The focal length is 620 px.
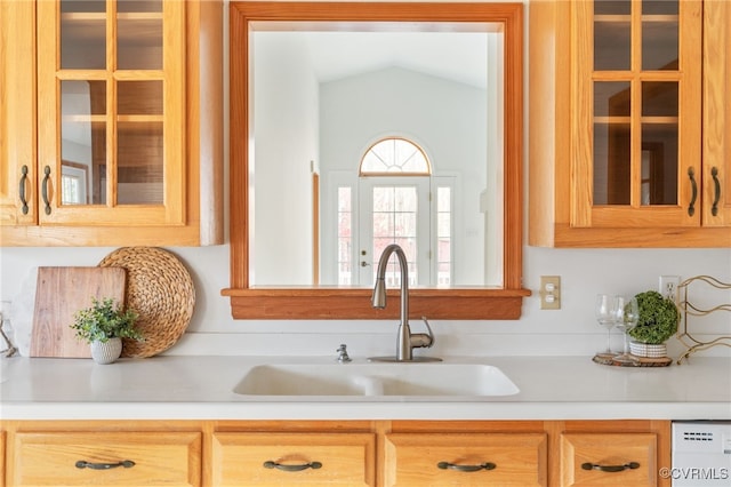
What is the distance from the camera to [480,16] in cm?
204

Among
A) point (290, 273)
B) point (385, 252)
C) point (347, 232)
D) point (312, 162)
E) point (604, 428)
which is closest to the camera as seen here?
point (604, 428)

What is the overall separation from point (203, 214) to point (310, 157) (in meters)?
4.14

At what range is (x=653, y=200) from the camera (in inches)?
67.0

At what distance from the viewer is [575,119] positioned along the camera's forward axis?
5.58ft

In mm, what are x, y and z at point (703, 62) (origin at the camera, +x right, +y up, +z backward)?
(910, 488, -1686)

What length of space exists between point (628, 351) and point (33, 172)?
184 centimetres

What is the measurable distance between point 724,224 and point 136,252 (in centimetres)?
175

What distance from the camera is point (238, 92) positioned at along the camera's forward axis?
2023 mm

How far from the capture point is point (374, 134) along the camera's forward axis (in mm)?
7418

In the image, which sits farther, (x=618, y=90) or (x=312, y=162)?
(x=312, y=162)

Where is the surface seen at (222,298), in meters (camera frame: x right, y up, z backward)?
(-0.47, -0.18, -2.06)

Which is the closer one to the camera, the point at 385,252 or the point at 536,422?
the point at 536,422

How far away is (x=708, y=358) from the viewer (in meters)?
2.01

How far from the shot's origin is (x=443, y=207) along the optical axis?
24.7 feet

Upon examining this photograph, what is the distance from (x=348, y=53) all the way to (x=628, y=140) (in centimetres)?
491

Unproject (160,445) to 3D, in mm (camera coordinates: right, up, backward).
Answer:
(-478, -470, -1458)

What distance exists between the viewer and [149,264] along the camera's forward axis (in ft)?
6.63

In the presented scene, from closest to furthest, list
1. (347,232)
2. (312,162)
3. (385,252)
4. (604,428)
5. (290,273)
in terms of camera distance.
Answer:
(604,428)
(385,252)
(290,273)
(312,162)
(347,232)

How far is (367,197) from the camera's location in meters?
7.44

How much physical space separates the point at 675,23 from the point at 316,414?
1403 mm

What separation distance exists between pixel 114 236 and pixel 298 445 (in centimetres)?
78

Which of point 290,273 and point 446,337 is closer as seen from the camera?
point 446,337
